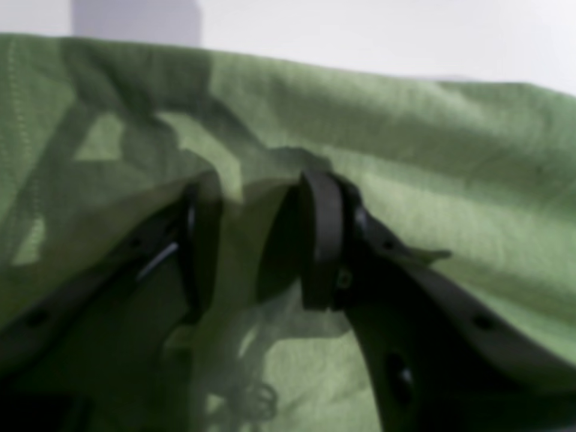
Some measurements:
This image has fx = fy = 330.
Q1. How much farther from the viewer is the surface at (476, 216) than the surface at (14, 262)? A rough figure will do.
A1. Around 3 cm

Q2. What's the range from the camera to the surface at (249, 198)? A rough figure will do.
A2. Around 12 cm

Q3. Under 6 cm from the camera, the shirt at pixel (419, 180)? Write 1 for yes and 0 for no.
A3. 0

Q4. For my depth test, please say which of the surface at (366, 59) and the surface at (92, 171) is the farther object.
A4. The surface at (366, 59)

Q5. What's the distance to the surface at (193, 152) from the camera position? A rough figure will do.
A5. Around 11 cm

Q6. From the camera, how far is the surface at (223, 383)? A rough figure will do.
A6. Around 11 cm

